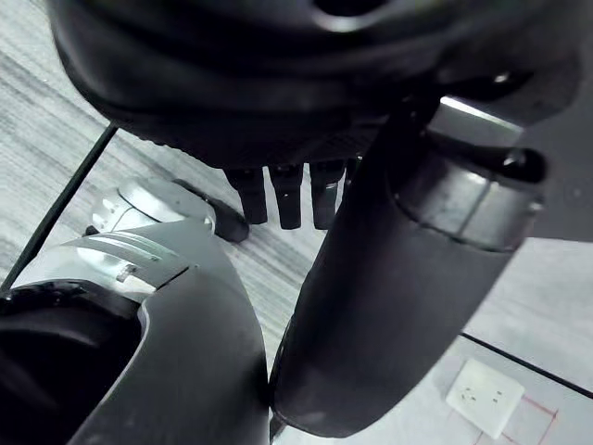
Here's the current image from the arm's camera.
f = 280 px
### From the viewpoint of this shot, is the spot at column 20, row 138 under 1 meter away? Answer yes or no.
yes

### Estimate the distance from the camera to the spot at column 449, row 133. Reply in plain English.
Estimated at 0.048 meters.

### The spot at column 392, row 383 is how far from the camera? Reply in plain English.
About 0.063 meters.

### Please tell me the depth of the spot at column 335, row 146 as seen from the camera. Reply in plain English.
About 0.080 meters from the camera.

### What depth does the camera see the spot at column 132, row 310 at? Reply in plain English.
0.090 meters.

